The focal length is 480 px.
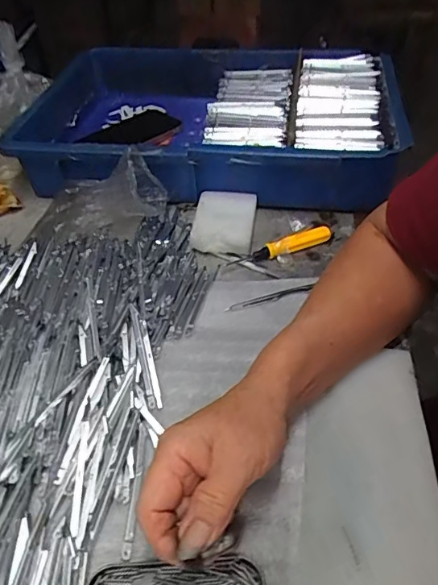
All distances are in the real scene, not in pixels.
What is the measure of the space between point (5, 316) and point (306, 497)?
25.3 centimetres

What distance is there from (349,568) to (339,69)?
543 millimetres

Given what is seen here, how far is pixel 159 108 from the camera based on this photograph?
2.160 ft

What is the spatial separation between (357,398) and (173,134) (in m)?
0.415

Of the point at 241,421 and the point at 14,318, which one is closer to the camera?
the point at 241,421

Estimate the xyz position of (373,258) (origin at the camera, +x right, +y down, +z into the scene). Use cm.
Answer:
(11.5, -2.5, 35.4)

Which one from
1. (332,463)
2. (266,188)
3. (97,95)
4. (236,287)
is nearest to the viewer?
(332,463)

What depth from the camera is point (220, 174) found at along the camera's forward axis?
476 mm

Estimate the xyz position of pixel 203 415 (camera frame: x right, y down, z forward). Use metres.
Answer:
(-0.009, 0.070, 0.272)

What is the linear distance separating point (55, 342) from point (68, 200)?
172 mm

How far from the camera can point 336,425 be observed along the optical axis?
0.331 metres

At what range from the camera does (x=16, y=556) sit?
0.279 m

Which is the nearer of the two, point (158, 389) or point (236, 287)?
point (158, 389)

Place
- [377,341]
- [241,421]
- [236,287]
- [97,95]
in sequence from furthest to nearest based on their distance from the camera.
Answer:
1. [97,95]
2. [236,287]
3. [377,341]
4. [241,421]

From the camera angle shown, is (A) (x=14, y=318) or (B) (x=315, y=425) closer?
(B) (x=315, y=425)

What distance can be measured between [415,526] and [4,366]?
0.285m

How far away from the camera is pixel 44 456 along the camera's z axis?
0.317m

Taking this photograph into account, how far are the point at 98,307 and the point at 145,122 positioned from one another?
33.7cm

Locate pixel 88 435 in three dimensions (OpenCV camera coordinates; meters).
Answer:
(-0.089, 0.097, 0.324)

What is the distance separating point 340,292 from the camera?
1.131ft

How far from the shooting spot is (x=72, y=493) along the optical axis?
31.3cm

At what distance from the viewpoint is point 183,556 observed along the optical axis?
235 mm

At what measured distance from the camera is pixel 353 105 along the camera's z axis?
518mm
